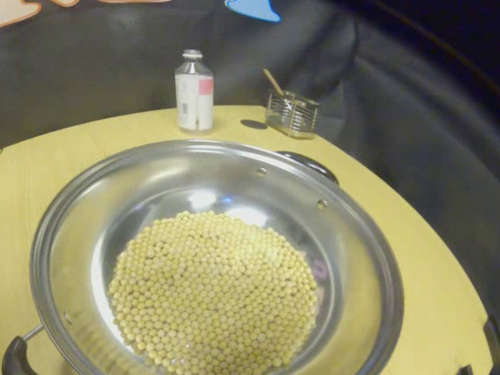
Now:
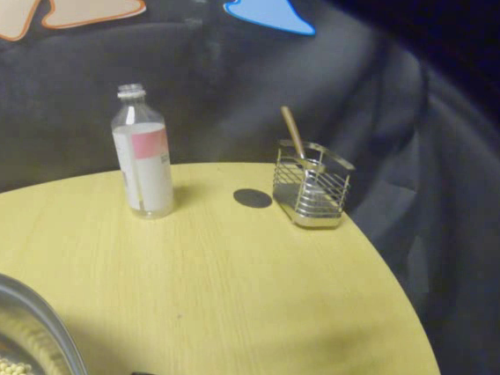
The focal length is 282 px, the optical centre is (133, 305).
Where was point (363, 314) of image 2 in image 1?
[353, 179]
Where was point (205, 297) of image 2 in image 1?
hidden
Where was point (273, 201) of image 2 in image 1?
[267, 125]
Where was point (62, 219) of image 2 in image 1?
[125, 143]
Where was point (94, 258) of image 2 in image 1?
hidden
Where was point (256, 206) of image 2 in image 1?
[259, 128]
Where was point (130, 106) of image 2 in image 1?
[192, 62]
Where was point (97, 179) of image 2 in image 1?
[127, 118]
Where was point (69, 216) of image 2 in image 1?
[130, 141]
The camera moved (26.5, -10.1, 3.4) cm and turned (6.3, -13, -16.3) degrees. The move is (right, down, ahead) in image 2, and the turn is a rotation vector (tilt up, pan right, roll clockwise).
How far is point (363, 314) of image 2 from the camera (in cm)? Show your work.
Same point in image 1: (353, 179)
Lens distortion: too large to triangulate
Estimated depth ≈ 21.5 cm
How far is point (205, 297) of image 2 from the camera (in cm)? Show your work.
Same point in image 1: hidden, so can't triangulate
Estimated depth ≈ 26.0 cm
